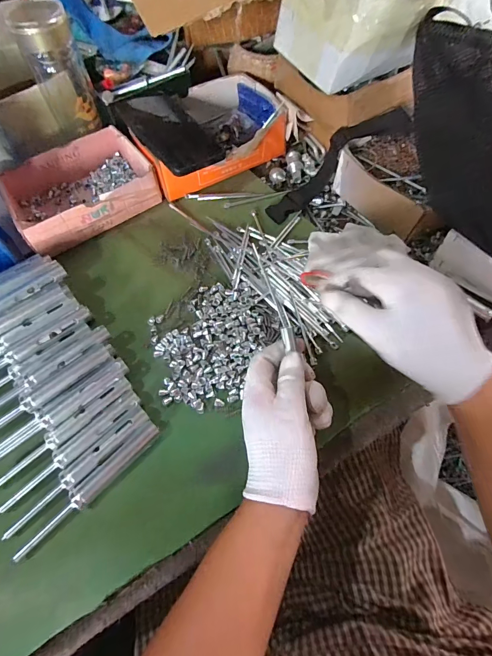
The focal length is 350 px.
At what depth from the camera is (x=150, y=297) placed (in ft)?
1.32

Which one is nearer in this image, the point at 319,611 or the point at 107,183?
the point at 319,611

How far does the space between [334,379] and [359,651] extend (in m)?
0.24

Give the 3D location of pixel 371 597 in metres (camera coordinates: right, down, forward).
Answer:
(0.125, 0.270, 0.378)

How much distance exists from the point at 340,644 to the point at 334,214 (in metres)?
0.45

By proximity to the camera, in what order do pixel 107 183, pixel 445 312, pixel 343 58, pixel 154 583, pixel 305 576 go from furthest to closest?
pixel 107 183
pixel 305 576
pixel 343 58
pixel 154 583
pixel 445 312

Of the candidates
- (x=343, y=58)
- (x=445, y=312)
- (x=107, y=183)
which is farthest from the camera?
(x=107, y=183)

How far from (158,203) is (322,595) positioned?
49.9 centimetres

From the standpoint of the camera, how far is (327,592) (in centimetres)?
39.4

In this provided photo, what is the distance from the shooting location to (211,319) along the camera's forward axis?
15.20 inches

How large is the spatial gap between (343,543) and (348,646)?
0.08m

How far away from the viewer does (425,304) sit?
262 millimetres

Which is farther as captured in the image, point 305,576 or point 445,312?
point 305,576

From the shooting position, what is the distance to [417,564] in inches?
15.55

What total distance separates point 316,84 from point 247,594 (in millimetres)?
488

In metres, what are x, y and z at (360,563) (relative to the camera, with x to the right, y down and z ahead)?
(0.119, 0.246, 0.392)

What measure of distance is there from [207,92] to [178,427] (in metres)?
0.48

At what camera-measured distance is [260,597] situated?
24.1cm

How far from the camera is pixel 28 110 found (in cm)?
44.7

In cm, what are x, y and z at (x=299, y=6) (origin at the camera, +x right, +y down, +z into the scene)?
(5.9, -35.2, 37.4)

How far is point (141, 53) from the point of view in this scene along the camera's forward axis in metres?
0.50

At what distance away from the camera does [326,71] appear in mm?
379
